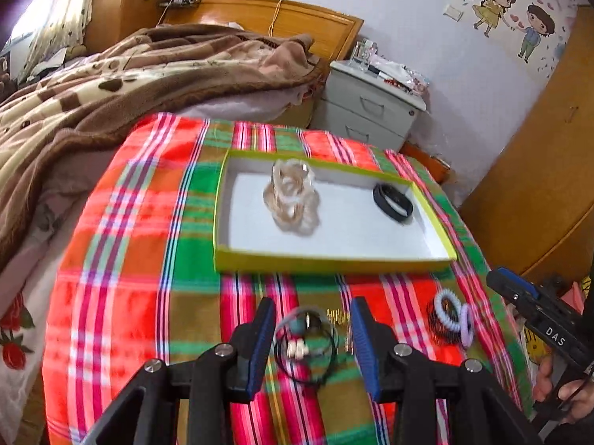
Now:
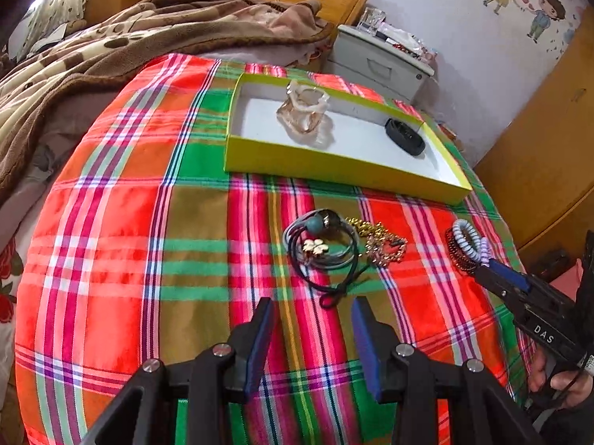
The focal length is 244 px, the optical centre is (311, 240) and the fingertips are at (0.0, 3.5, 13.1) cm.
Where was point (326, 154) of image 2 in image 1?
[309, 258]
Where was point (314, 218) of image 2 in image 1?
[297, 321]
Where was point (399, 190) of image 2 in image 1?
[382, 271]
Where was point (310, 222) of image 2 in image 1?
[293, 326]
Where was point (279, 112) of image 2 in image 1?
[266, 195]
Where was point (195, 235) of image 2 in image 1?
[194, 340]
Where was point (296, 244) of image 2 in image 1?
[281, 346]
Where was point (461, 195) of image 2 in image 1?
[447, 263]
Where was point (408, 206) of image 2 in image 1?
[391, 286]
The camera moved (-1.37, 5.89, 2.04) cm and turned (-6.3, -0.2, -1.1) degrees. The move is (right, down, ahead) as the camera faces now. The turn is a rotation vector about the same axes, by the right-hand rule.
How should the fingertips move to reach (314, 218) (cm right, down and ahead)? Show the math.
Same point in image 1: (297, 321)
Lens distortion: small
Corrected for the turn = (297, 321) rotated by (6.3, 0.2, 1.1) degrees = (297, 292)
Shift in y = 292 - 218 = 74 px
Pixels from centre = 292 - 240 = 52 px
Depth = (focal length × move down - pixels from centre × move ahead) / shift = (244 × 5.89 - 52 × 2.04) / 74 = (1437.16 - 106.08) / 74 = 1331.08 / 74 = 18.0 cm
Right of the camera = (x - centre x) × depth / focal length = (314 - 311) × 18.0 / 244 = 0.2 cm
Down from the camera = (y - centre y) × depth / focal length = (218 - 240) × 18.0 / 244 = -1.6 cm
From the fingertips = (right, down, depth) - fingertips = (0.2, -1.6, 18.0) - (0.0, 3.5, 13.1) = (0.2, -5.1, 4.9) cm
Is that point where the fingertips would close? no
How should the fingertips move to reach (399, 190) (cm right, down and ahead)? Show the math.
Same point in image 1: (382, 271)
Lens distortion: too large to triangulate
Depth ≈ 23.2 cm
Right of the camera ≈ 8.9 cm
Down from the camera ≈ -5.1 cm
From the fingertips = (right, down, depth) - fingertips = (8.9, -5.1, 23.2) - (0.0, 3.5, 13.1) = (8.9, -8.6, 10.1) cm
Is that point where the fingertips would close? no
